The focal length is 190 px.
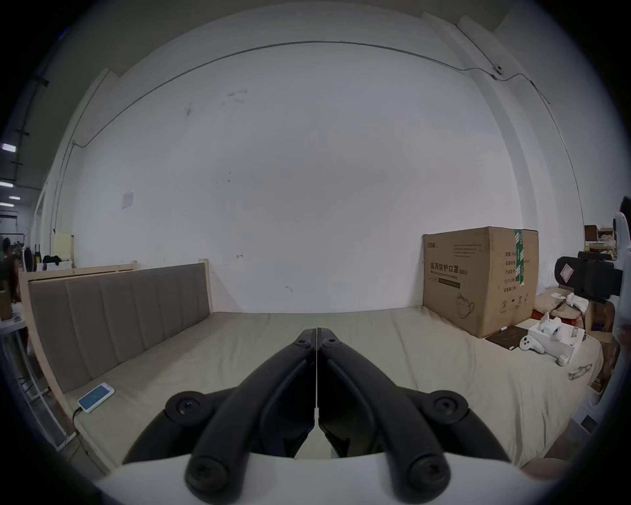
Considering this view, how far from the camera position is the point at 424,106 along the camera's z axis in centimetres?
114.3

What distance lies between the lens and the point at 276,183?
1.183 m

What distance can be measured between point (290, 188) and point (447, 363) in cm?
125.0

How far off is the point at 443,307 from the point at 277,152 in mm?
1477

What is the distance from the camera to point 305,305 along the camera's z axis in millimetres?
1192

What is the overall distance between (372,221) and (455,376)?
3.249 ft

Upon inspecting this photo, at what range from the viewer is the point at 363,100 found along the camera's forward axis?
1.158 m

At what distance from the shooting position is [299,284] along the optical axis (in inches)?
46.88

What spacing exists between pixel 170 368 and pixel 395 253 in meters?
1.350

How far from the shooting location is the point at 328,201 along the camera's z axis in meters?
1.179

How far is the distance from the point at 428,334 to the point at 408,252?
603 mm

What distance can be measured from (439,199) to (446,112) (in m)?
0.978

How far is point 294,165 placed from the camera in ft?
3.868

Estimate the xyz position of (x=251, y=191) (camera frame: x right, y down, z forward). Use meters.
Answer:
(-0.436, -0.423, 1.187)

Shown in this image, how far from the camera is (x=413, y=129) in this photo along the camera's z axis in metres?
1.154

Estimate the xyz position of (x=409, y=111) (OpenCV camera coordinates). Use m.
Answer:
(0.794, -1.196, 1.150)

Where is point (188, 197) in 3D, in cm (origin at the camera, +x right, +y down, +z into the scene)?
(-98.9, -43.8, 119.5)

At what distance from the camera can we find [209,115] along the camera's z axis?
3.875 feet
